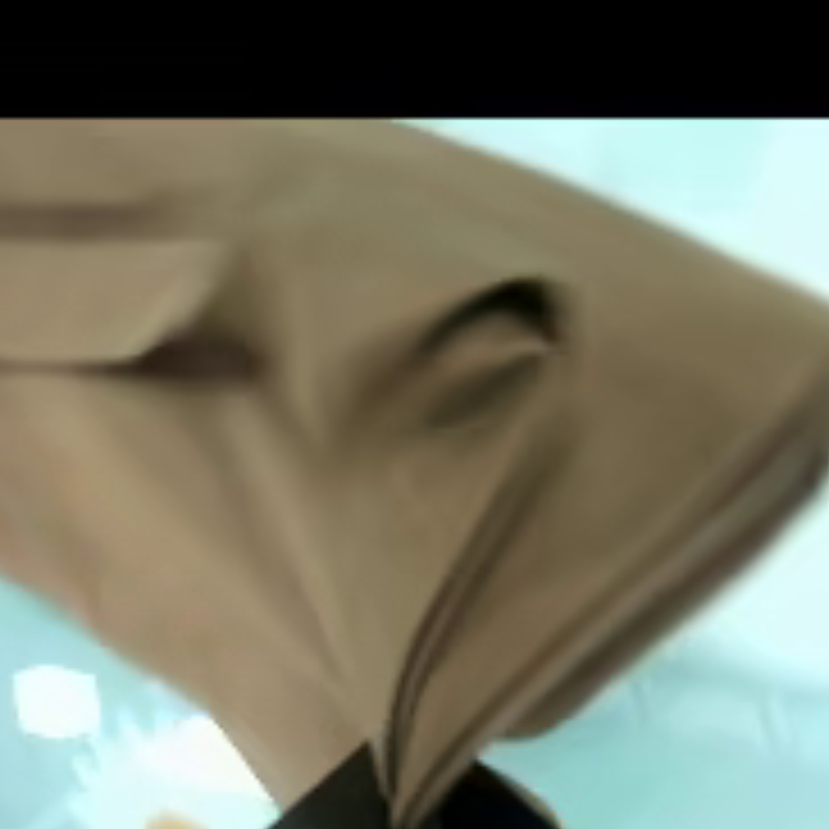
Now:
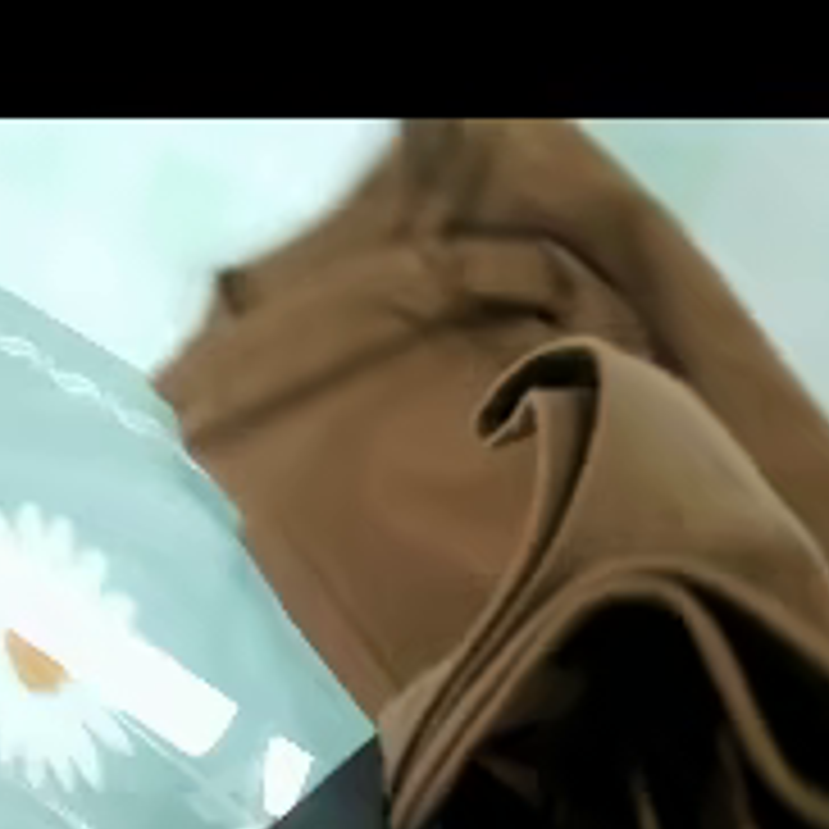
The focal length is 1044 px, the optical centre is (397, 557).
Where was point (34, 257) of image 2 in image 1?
out of view
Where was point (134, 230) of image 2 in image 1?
out of view
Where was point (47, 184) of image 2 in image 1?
out of view
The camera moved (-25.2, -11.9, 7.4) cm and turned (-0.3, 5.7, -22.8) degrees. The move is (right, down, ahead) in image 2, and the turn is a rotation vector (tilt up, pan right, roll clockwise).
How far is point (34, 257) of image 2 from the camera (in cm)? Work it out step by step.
In image 1: out of view, so can't triangulate
Estimated depth: about 42.5 cm
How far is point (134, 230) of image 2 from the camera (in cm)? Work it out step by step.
In image 1: out of view, so can't triangulate
Estimated depth: about 39.7 cm
